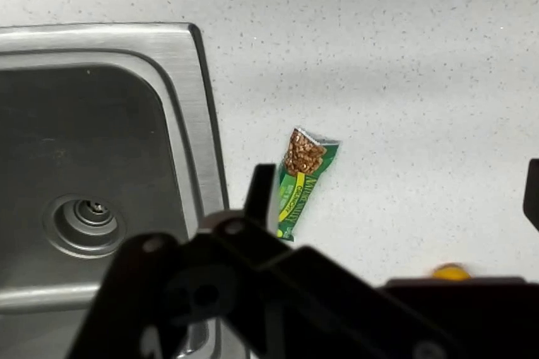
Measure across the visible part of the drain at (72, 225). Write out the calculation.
Actual span: about 11.2 cm
Edge pixels: (43, 221), (124, 233)
Span in the image = sqrt((124 - 43)^2 + (233 - 221)^2) = 82 px
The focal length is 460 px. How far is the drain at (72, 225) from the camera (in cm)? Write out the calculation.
Distance = focal length * actual span / span in the image = 460 * 11.2 / 82 = 62.8 cm
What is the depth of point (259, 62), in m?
0.430
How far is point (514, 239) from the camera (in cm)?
56.2
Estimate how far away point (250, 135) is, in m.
0.465
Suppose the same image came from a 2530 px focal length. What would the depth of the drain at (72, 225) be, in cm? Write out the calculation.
Distance = focal length * actual span / span in the image = 2530 * 11.2 / 82 = 345.6 cm
